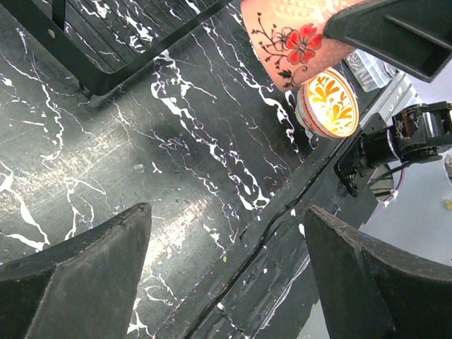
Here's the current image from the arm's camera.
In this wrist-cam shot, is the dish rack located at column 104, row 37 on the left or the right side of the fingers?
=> left
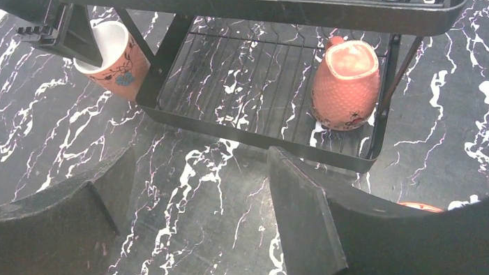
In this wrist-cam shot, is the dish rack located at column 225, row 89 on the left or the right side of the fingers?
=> right
